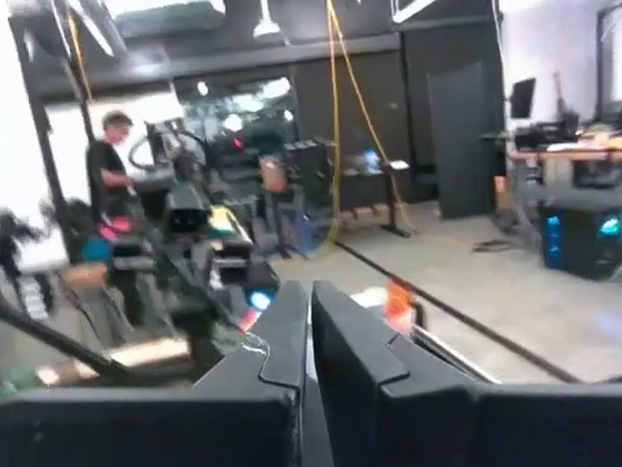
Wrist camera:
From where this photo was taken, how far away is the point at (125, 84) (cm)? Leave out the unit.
331.6
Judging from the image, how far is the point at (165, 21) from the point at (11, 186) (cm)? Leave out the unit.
157.0
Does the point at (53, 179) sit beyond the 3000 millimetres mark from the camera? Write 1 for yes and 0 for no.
0
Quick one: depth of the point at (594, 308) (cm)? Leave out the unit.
252.0
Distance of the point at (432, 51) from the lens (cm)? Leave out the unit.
407.5
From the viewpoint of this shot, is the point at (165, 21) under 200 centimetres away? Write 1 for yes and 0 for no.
0
